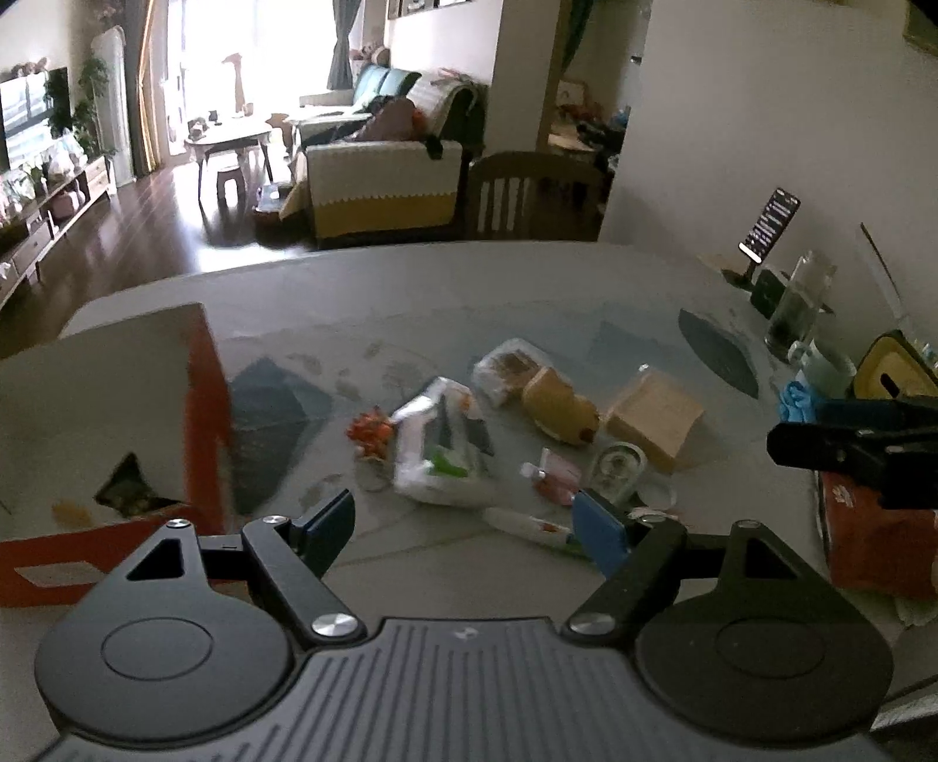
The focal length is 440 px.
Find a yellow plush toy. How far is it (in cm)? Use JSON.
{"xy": [561, 414], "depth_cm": 37.2}
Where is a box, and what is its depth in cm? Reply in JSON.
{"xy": [141, 384], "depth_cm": 33.2}
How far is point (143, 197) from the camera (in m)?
2.69
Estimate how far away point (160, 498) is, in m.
0.27
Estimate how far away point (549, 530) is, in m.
0.31
